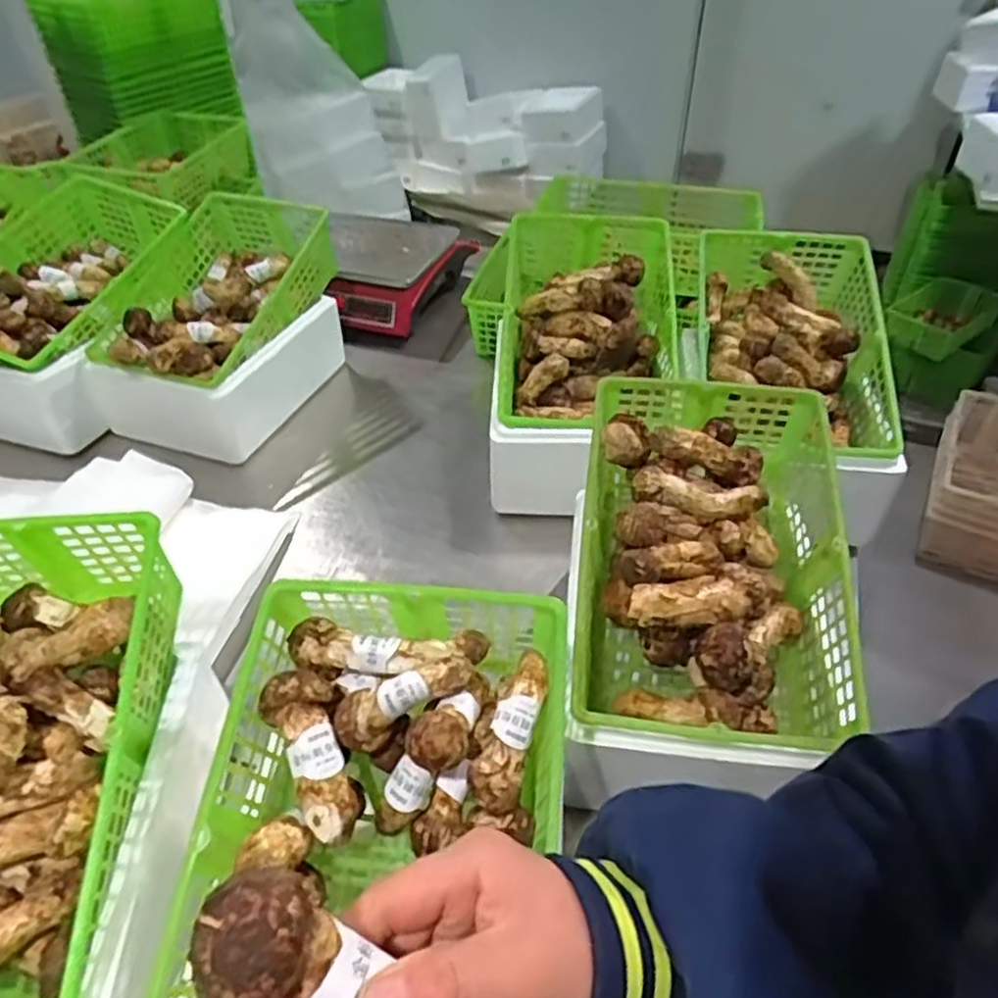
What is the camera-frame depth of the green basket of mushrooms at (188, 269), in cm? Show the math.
Edges: (168, 376), (331, 237)
Real size parallel to the image plane ≈ 30.2 cm
Size in pixels = √((331 - 168)² + (376 - 237)²) = 214 px
Focal length ≈ 730 px
Depth = focal length · real size / size in pixels = 730 · 30.2 / 214 = 103.0 cm
